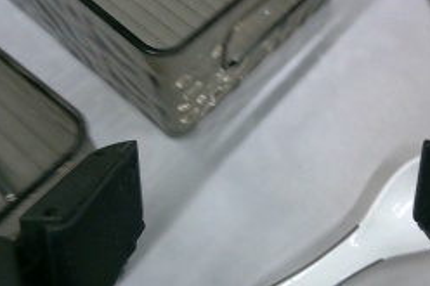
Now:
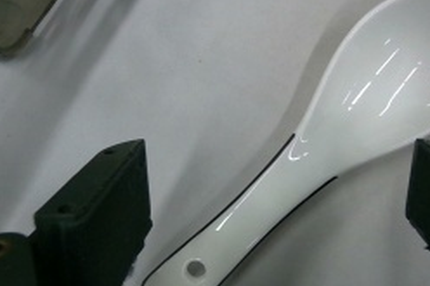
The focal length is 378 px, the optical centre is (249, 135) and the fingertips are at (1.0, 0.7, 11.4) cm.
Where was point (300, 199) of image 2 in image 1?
[359, 268]
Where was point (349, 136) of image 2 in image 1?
[394, 235]
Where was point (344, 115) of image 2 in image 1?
[393, 220]
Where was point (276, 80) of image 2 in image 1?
[346, 188]
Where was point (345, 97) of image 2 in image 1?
[395, 207]
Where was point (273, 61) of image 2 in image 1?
[346, 175]
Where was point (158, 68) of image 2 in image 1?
[271, 164]
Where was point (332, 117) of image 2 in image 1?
[384, 219]
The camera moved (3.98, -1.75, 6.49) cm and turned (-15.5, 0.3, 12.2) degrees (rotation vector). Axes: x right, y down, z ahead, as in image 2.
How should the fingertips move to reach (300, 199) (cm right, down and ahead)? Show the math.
In image 1: (359, 268)
Lens distortion: small
With the camera's turn undone = (359, 268) rotated by (15.5, -0.3, -12.2) degrees = (366, 137)
Disparity in x = 366 - 300 = 66 px
Pixels from centre = 366 - 249 = 117 px
Depth = (focal length · move right - pixels from centre · move ahead) / disparity = (378 · 3.98 - 117 · 6.49) / 66 = (1504.44 - 759.33) / 66 = 745.11 / 66 = 11.3 cm
Right of the camera = (x - centre x) · depth / focal length = (300 - 249) · 11.3 / 378 = 1.5 cm
Down from the camera = (y - centre y) · depth / focal length = (199 - 135) · 11.3 / 378 = 1.9 cm
From the fingertips = (right, down, depth) - fingertips = (1.5, 1.9, 11.3) - (1.0, 0.7, 11.4) = (0.5, 1.2, -0.1) cm
If I closed now, would that point be between the fingertips? maybe
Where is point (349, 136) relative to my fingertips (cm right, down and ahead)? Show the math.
In image 1: (394, 235)
Lens distortion: small
With the camera's turn undone = (394, 235) rotated by (15.5, -0.3, -12.2) degrees = (395, 100)
Disparity in x = 395 - 349 = 46 px
Pixels from centre = 395 - 249 = 146 px
Depth = (focal length · move right - pixels from centre · move ahead) / disparity = (378 · 3.98 - 146 · 6.49) / 46 = (1504.44 - 947.54) / 46 = 556.9 / 46 = 12.1 cm
Right of the camera = (x - centre x) · depth / focal length = (349 - 249) · 12.1 / 378 = 3.2 cm
Down from the camera = (y - centre y) · depth / focal length = (136 - 135) · 12.1 / 378 = 0.0 cm
From the fingertips = (right, down, depth) - fingertips = (3.2, 0.0, 12.1) - (1.0, 0.7, 11.4) = (2.2, -0.7, 0.7) cm
If I closed now, would that point be between the fingertips? maybe
